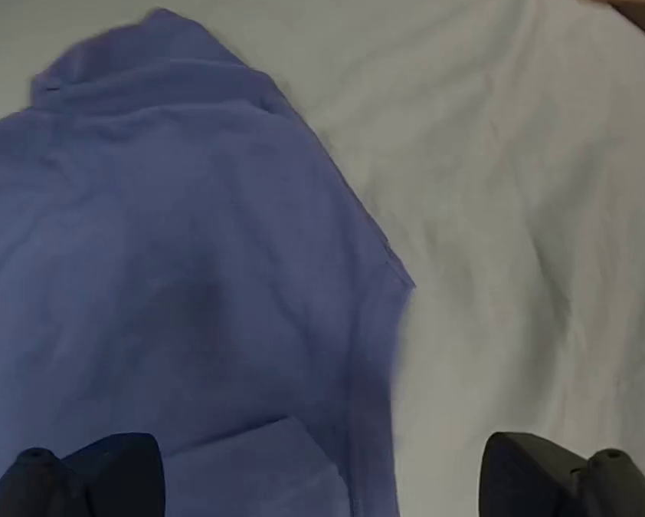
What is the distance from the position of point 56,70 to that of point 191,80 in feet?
0.483

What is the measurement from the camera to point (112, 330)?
19.0 centimetres

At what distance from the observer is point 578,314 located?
0.619 feet

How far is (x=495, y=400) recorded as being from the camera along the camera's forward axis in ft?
0.561

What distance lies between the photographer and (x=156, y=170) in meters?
0.239

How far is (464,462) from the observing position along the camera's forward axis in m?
0.159

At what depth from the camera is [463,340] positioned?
18.5 centimetres

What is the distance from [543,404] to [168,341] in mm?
170

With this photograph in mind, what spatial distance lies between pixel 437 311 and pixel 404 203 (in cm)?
6.1

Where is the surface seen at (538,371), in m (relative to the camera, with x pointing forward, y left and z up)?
(0.176, -0.097, -0.051)

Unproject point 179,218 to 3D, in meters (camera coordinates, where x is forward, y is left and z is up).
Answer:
(0.221, 0.075, 0.021)

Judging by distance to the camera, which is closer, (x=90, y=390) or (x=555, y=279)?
(x=90, y=390)

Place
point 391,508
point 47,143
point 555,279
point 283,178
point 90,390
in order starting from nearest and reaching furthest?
point 391,508
point 90,390
point 555,279
point 283,178
point 47,143

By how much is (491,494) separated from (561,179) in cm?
19.6

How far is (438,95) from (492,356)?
173 mm

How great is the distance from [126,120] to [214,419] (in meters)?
0.206

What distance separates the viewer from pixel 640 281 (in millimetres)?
196

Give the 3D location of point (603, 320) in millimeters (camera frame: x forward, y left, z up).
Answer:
(186, -139, -31)

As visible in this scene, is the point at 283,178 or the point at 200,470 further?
the point at 283,178

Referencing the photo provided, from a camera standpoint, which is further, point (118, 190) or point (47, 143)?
point (47, 143)

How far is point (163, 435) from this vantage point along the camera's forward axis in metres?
0.166

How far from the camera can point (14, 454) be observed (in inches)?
6.21

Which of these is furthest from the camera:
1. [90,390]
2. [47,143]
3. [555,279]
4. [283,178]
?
[47,143]
